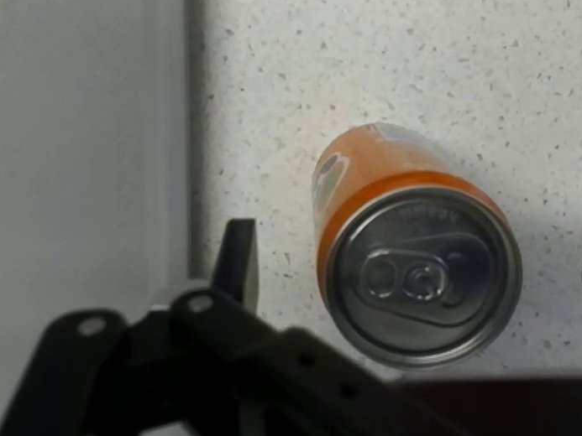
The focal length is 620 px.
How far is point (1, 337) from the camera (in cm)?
28.1
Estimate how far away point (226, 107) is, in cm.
26.0
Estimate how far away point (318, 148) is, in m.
0.266
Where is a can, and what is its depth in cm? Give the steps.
Location: (419, 258)
Edge pixels: (317, 250), (514, 238)
Span in pixels = √((514 − 317)² + (250 − 238)²) = 197 px
True span ≈ 5.6 cm
Distance from the camera = focal length × true span / span in pixels = 620 × 5.6 / 197 = 17.6 cm
